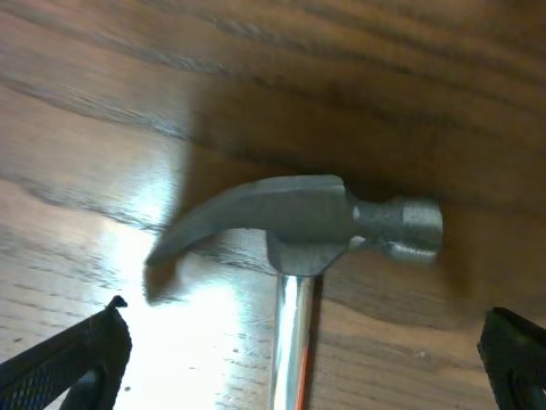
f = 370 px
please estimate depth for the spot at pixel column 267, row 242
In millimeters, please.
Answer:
Close to 89 millimeters.
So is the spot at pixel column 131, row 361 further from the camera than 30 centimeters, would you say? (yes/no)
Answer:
no
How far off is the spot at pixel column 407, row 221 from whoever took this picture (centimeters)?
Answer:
I'd estimate 8.5 centimeters.
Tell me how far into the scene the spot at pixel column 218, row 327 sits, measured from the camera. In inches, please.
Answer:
Depth: 4.4 inches.
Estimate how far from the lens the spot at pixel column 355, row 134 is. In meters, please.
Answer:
Estimated at 0.088 meters.
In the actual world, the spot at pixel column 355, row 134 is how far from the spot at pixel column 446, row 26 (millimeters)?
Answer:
31 millimeters or so.
